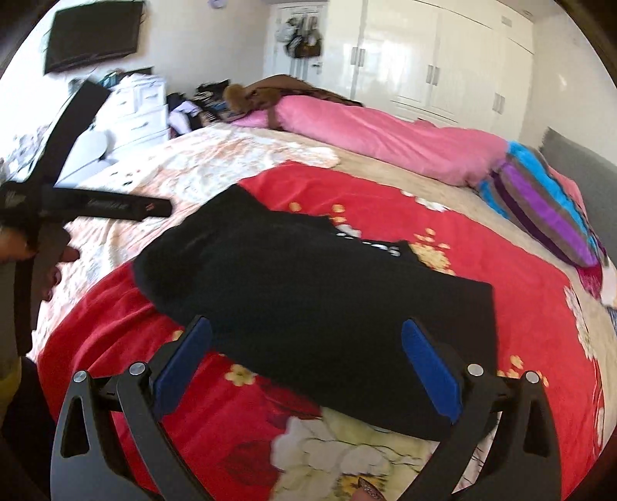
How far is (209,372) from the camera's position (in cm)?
17.8

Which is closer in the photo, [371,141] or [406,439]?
[406,439]

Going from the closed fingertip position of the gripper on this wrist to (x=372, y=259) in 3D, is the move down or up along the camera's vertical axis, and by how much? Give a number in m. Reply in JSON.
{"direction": "up", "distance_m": 0.029}

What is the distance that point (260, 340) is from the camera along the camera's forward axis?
20.2cm

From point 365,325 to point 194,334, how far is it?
0.588 ft

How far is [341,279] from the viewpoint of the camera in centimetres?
27.0

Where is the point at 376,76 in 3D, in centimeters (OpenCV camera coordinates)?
(72.8, -184.8, 188.6)

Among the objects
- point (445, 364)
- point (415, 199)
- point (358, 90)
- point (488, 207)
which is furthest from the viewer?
point (358, 90)

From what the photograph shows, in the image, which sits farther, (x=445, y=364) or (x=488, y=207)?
(x=488, y=207)

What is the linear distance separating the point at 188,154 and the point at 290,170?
1.185ft

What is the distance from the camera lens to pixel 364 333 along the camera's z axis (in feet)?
0.720

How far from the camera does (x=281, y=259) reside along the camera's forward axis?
0.267 m

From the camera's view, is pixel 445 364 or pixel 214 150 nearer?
pixel 445 364

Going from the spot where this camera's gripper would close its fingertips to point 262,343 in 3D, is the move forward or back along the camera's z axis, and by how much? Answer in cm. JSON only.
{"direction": "forward", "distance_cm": 7.2}

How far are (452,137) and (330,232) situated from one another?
2.237ft

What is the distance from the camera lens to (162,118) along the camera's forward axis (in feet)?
4.091

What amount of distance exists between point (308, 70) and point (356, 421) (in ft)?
11.232

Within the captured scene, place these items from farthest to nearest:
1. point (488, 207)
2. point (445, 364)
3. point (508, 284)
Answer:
point (488, 207)
point (508, 284)
point (445, 364)

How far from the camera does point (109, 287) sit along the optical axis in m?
0.208

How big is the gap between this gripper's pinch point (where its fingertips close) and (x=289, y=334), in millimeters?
91

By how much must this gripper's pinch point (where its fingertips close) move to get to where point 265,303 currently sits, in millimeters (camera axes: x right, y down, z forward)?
(-40, 11, 92)

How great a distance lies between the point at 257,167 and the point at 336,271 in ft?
1.295

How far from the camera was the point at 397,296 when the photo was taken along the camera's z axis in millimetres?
261

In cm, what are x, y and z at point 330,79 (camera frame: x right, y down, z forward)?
(26.2, -189.8, 205.5)

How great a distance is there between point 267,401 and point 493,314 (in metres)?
0.289

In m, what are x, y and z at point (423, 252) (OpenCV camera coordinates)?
(0.191, -0.002, 0.355)

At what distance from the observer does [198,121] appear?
1.489 m
